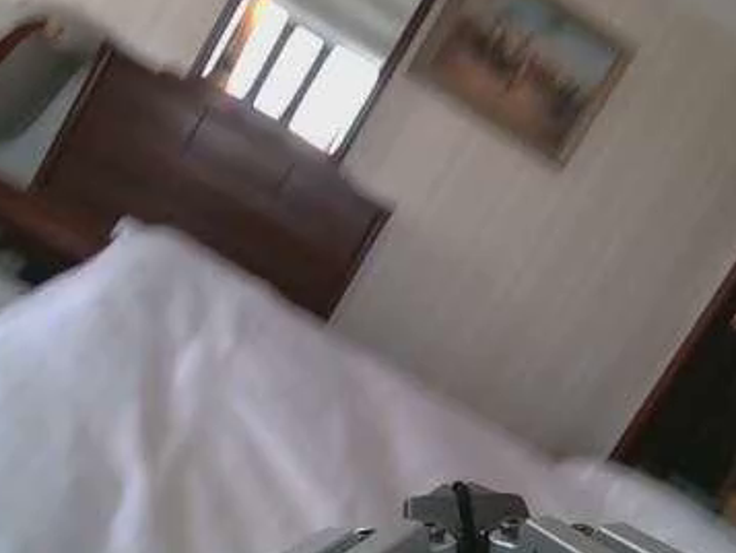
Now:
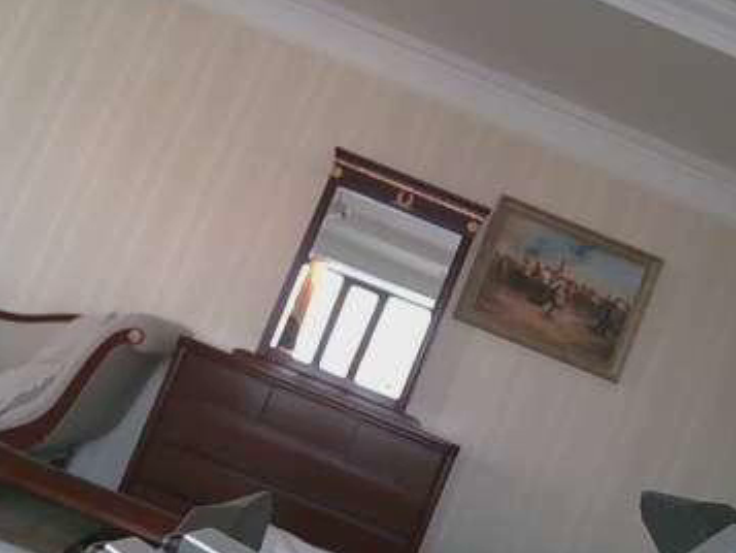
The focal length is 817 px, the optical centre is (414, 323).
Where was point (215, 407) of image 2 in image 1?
[138, 126]
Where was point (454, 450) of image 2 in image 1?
[386, 213]
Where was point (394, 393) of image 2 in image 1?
[329, 146]
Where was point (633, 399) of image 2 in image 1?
[575, 191]
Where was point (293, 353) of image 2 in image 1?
[226, 87]
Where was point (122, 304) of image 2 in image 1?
out of view
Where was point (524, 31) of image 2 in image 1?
out of view
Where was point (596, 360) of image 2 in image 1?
[546, 144]
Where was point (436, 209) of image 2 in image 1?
out of view
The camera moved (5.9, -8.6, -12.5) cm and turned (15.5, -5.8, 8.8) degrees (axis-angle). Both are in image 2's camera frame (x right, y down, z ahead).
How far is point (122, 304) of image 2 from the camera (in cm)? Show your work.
Same point in image 1: out of view, so can't triangulate
Depth ≈ 361.3 cm
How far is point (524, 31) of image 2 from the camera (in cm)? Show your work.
Same point in image 1: out of view, so can't triangulate
Depth ≈ 323.3 cm
